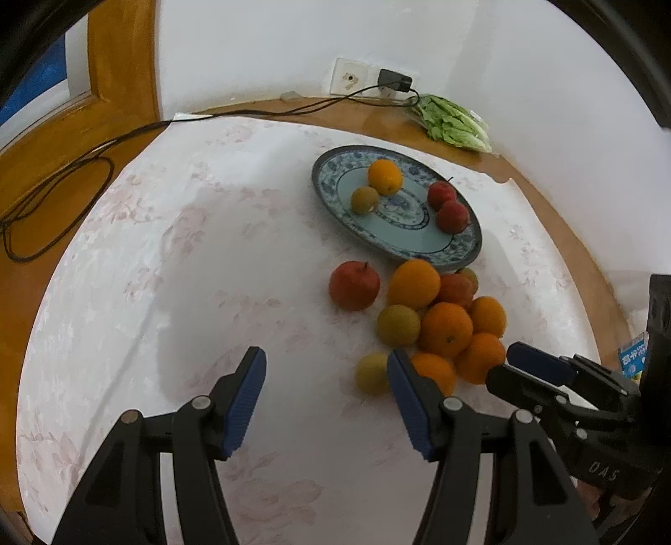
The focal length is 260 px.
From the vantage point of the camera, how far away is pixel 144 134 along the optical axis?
25.7 cm

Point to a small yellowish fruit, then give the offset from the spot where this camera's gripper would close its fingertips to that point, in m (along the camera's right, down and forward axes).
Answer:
(365, 200), offset (0.033, -0.104, 0.068)

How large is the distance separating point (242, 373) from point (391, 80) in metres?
0.593

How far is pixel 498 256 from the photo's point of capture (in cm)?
23.8

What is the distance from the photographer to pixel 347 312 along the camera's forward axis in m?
0.164

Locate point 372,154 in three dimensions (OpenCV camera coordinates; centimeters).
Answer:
(5.5, -15.1, 26.5)

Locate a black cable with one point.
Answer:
(65, 171)

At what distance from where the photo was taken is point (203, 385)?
0.398 ft

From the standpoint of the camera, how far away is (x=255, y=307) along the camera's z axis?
0.502 ft

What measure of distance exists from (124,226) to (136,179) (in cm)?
7.2

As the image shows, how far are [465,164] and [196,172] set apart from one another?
0.429 meters

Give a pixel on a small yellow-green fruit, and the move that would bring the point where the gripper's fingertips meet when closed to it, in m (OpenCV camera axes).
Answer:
(371, 373), offset (0.025, 0.011, -0.003)

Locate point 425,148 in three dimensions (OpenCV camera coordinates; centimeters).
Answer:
(17.3, -23.6, 36.8)

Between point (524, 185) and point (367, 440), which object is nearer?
point (367, 440)

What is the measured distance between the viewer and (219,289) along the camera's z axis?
0.504ft

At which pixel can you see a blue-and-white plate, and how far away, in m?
(420, 252), 0.202 m

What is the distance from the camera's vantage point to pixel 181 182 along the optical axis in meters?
0.201

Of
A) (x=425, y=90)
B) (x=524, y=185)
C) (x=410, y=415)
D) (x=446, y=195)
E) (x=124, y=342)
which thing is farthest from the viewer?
(x=425, y=90)

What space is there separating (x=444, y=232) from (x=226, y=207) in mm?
199

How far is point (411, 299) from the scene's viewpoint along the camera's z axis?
0.506ft

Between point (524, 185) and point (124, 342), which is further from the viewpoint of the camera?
point (524, 185)
